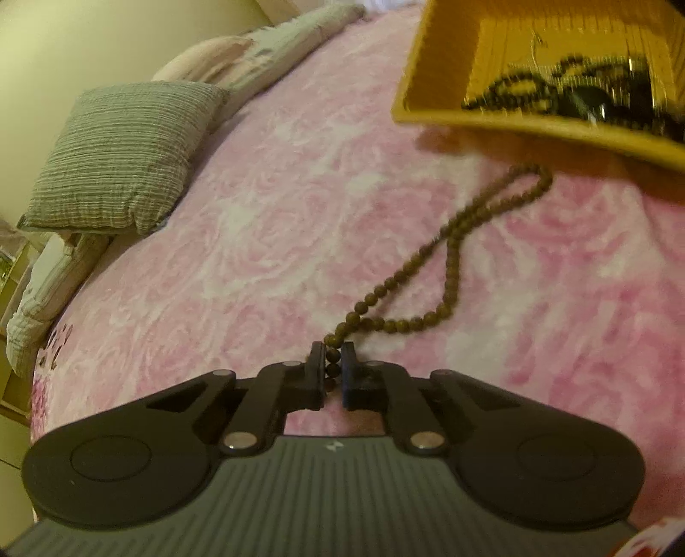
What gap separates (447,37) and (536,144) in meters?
0.15

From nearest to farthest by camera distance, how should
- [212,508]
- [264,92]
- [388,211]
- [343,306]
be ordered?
[212,508]
[343,306]
[388,211]
[264,92]

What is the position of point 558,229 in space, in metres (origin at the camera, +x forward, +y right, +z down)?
(0.144, 0.124, -0.023)

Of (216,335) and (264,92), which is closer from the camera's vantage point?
(216,335)

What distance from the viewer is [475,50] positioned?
251 mm

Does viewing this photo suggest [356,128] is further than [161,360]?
Yes

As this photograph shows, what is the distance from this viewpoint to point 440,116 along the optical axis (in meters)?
0.21

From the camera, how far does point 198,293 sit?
0.959ft

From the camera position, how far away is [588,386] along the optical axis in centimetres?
9.1

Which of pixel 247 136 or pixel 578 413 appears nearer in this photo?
pixel 578 413

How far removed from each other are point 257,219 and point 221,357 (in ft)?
0.51

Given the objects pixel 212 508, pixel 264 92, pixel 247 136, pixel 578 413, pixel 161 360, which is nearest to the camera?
pixel 212 508

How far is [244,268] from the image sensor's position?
280 millimetres

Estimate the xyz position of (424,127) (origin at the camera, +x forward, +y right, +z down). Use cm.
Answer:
(28.1, 8.7, -13.9)

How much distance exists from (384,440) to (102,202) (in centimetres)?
61.0

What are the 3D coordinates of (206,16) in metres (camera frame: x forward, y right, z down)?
(1.455, -0.831, -1.661)

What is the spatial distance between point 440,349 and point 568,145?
175mm

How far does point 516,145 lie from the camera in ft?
0.66

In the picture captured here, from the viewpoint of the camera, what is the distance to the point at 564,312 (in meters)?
0.12

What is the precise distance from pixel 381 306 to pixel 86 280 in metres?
0.74

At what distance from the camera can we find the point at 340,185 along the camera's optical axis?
288 mm

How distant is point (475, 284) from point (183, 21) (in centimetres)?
224.4

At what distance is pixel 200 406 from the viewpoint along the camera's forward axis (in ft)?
0.23
